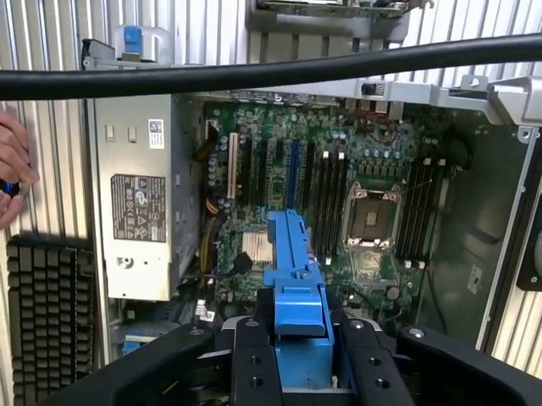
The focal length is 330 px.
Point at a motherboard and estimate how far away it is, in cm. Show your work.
Pixel: (358, 171)
Edges: (205, 204), (435, 216)
Size in pixels = √((435 − 205)² + (216 − 204)²) = 230 px
True size ≈ 32.1 cm
Depth = focal length × true size ÷ size in pixels = 330 × 32.1 ÷ 230 = 46.1 cm
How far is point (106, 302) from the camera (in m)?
0.336
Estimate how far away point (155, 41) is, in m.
0.297
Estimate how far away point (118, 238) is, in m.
0.319
